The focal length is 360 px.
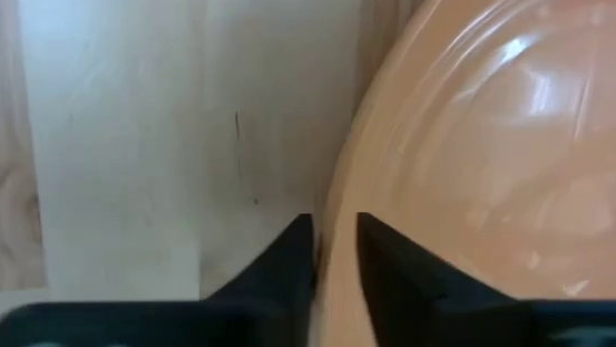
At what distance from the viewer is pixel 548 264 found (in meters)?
0.164

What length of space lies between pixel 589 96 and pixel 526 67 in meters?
0.038

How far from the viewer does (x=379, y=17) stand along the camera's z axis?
117 millimetres

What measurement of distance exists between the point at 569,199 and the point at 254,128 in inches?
5.56

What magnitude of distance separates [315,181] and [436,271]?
0.212ft

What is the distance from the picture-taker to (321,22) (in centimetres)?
11.2

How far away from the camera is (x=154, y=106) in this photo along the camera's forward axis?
10.3 centimetres

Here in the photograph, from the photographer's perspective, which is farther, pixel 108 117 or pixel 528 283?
pixel 528 283

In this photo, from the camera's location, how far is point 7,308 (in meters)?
0.107

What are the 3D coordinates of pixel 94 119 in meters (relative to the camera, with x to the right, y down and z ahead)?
(-0.060, -0.015, 0.099)

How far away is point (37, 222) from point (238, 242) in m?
0.060

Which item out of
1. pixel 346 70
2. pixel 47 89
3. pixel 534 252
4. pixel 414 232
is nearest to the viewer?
pixel 47 89

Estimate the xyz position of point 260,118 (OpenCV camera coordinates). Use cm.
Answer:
(-1.5, -1.7, 11.5)

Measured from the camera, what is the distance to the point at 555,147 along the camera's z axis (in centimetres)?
15.3

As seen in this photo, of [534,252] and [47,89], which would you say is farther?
[534,252]

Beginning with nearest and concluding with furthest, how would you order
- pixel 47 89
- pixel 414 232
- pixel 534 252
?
pixel 47 89 < pixel 414 232 < pixel 534 252

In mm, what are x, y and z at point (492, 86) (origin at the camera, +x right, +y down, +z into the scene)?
(70, -33, 136)

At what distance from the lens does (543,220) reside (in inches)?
6.18

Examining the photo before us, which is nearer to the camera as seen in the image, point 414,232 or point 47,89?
point 47,89

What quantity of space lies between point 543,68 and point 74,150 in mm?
167

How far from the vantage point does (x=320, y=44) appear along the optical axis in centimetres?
11.4

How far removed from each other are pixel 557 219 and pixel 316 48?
0.426 feet

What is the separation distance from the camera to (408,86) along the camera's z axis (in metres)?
0.125
